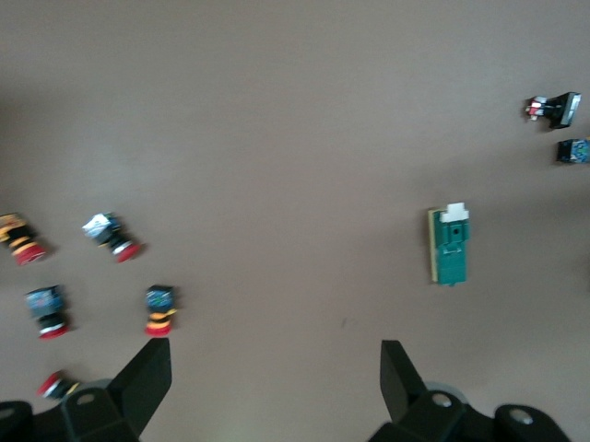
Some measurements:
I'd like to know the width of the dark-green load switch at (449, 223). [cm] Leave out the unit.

5.3

